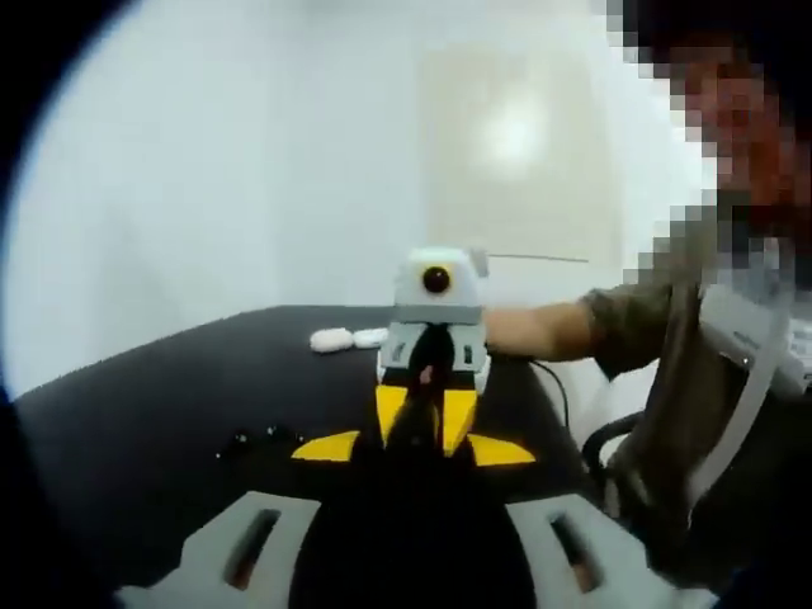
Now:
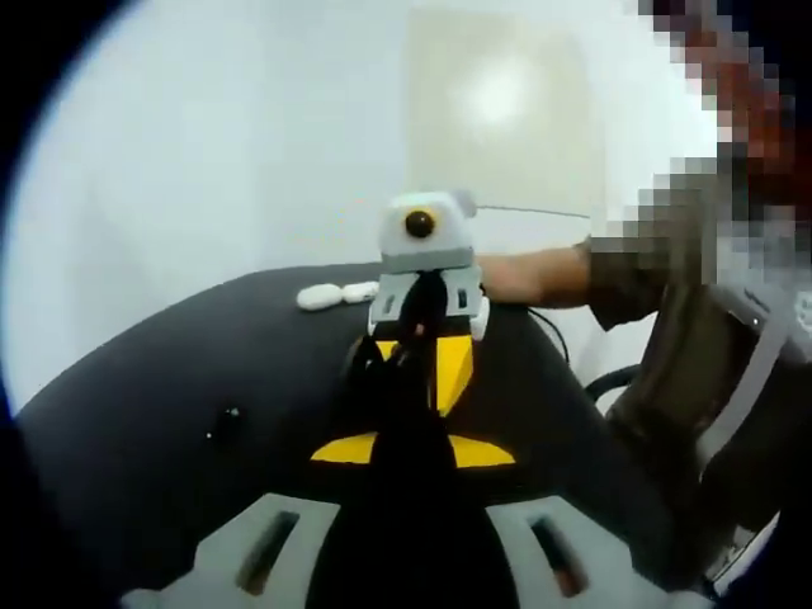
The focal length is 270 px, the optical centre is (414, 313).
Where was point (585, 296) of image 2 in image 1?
[590, 348]
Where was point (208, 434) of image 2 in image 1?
[217, 454]
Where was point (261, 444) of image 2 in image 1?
[266, 470]
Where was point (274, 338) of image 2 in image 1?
[286, 375]
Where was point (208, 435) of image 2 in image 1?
[217, 456]
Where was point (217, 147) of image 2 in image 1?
[242, 179]
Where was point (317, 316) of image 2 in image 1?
[328, 358]
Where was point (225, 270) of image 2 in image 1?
[242, 301]
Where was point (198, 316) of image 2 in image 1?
[214, 343]
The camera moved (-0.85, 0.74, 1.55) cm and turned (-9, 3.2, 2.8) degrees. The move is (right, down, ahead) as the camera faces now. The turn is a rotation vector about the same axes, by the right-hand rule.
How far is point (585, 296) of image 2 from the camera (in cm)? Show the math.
Same point in image 1: (590, 348)
Lens distortion: too large to triangulate
Estimated depth ≈ 29.5 cm
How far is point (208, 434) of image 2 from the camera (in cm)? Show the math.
Same point in image 1: (217, 454)
Lens distortion: too large to triangulate
Estimated depth ≈ 11.7 cm
